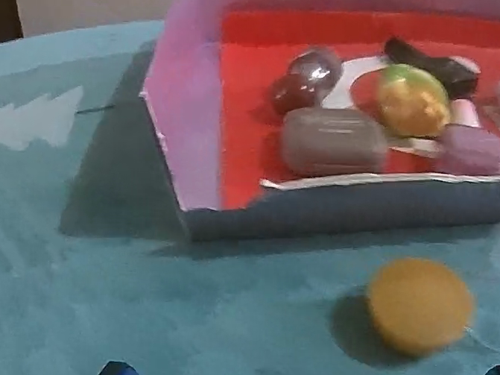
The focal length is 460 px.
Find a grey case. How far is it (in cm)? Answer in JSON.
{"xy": [329, 142], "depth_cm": 20.5}
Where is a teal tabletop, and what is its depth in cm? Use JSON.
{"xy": [13, 333], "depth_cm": 14.9}
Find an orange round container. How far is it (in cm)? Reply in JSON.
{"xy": [420, 311], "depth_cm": 15.1}
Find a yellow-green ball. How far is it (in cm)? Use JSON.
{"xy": [412, 99], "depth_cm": 22.4}
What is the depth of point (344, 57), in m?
0.317
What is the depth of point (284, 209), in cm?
16.7
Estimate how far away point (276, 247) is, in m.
0.187
